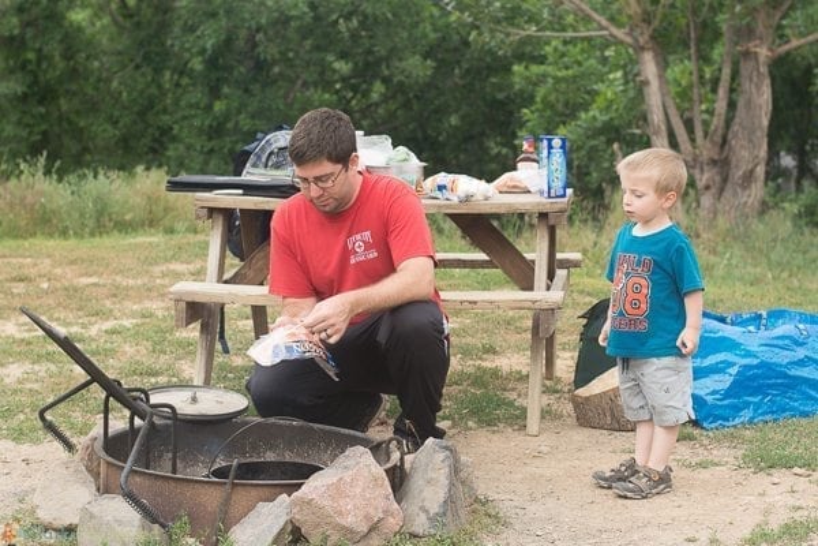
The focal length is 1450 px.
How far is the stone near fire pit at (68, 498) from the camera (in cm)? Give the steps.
Endpoints: (82, 465), (44, 526)
Physical size ~ 24.5 cm
Size in pixels = sqrt((82 - 44)**2 + (526 - 465)**2) = 72 px
Distance from the camera = focal length * physical size / size in pixels = 1450 * 24.5 / 72 = 493.4 cm
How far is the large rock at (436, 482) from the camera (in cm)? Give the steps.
Endpoints: (434, 439), (434, 535)
Physical size ~ 32.1 cm
Size in pixels = 535 - 439 = 96 px
Distance from the camera = focal length * physical size / size in pixels = 1450 * 32.1 / 96 = 484.8 cm
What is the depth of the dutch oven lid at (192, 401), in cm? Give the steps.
Endpoints: (150, 403), (249, 403)
Physical size ~ 34.4 cm
Size in pixels = 249 - 150 = 99 px
Distance from the camera = focal length * physical size / size in pixels = 1450 * 34.4 / 99 = 503.8 cm
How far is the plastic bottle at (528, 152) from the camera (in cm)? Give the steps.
Endpoints: (527, 135), (527, 169)
Physical size ~ 16.9 cm
Size in pixels = 169 - 135 = 34 px
Distance from the camera = focal length * physical size / size in pixels = 1450 * 16.9 / 34 = 720.7 cm
